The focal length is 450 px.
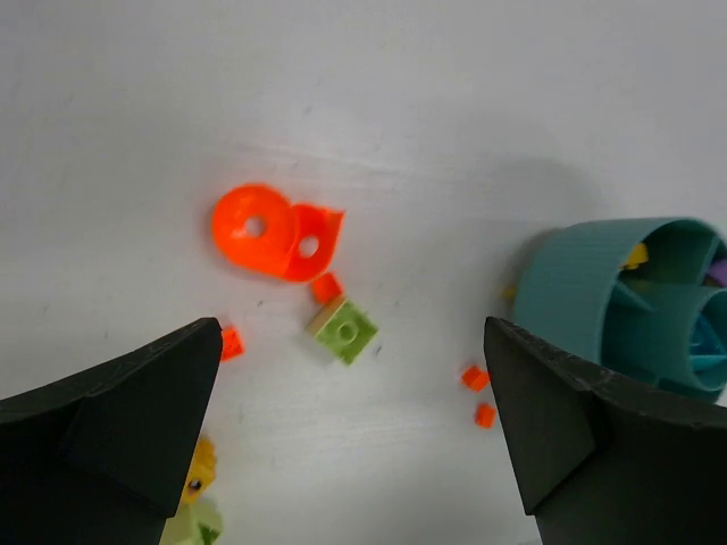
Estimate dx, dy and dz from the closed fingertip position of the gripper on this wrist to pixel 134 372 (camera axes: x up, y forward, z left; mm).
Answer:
(-4, -53, 45)

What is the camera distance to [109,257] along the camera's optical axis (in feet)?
0.785

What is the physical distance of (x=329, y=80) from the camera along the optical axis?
0.278 metres

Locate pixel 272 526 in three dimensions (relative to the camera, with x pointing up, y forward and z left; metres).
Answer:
(-0.162, 0.289, 0.062)

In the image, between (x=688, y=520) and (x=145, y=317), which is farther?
(x=145, y=317)

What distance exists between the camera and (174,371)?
4.56 inches

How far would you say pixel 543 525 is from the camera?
0.102 metres

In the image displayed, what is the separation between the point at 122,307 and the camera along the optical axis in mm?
244

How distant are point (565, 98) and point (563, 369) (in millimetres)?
326

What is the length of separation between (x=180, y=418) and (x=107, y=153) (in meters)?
0.179

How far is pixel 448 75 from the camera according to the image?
1.015 feet

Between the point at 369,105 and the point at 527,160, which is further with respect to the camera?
the point at 527,160

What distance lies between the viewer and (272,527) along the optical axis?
289 mm

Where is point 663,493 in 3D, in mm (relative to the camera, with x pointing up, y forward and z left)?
(-30, 62, -42)

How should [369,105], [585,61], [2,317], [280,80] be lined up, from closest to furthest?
[2,317]
[280,80]
[369,105]
[585,61]

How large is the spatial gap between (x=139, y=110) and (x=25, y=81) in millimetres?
51

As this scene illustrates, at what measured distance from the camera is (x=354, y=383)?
0.995 ft

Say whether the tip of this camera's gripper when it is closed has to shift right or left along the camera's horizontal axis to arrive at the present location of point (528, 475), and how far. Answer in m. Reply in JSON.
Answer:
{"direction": "right", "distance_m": 0.047}

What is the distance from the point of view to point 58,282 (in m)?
0.231

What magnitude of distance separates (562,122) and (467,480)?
0.970ft

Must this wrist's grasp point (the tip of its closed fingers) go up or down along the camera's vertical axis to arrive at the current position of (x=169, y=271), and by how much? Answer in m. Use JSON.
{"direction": "up", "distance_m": 0.020}

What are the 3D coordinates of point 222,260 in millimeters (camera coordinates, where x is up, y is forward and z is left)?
(11, 262, 85)

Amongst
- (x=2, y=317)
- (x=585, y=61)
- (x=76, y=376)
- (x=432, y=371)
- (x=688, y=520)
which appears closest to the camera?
(x=688, y=520)

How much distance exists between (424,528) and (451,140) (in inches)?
11.43

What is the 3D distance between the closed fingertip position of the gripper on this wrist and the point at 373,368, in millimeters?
165

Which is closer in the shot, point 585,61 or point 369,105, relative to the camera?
point 369,105

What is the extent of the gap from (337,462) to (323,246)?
151mm
